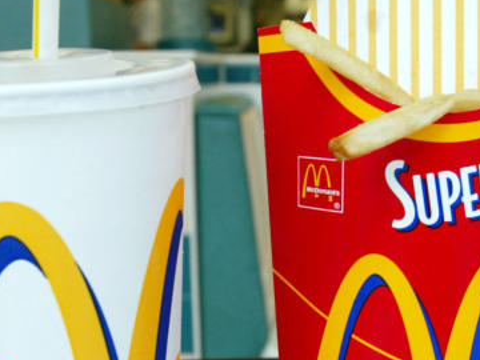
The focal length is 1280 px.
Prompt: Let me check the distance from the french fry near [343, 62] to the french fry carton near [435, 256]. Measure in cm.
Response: Roughly 8cm.

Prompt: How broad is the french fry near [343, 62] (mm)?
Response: Roughly 8mm.

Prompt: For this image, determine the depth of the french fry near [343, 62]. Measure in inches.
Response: Roughly 18in.

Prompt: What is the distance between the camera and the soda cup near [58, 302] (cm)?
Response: Roughly 45cm.

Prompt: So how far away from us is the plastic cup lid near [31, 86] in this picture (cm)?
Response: Roughly 42cm.

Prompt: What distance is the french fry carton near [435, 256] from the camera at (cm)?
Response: Roughly 47cm.

